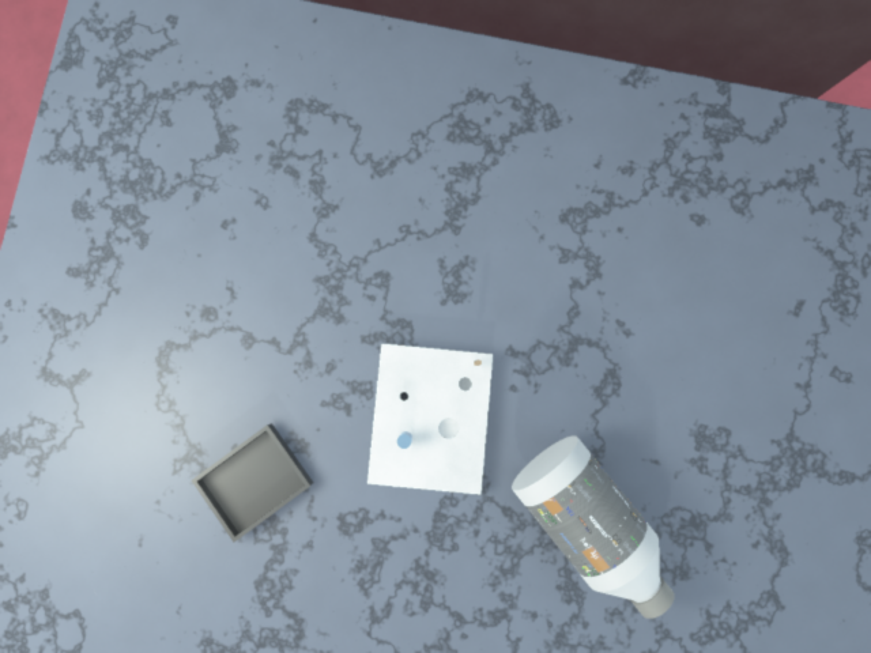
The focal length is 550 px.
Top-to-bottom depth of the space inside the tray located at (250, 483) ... 10 mm
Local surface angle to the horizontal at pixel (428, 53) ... 0°
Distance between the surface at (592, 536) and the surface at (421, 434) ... 151 mm
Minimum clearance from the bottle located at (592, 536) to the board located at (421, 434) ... 25 mm
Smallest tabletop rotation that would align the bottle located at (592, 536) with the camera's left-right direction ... 51°
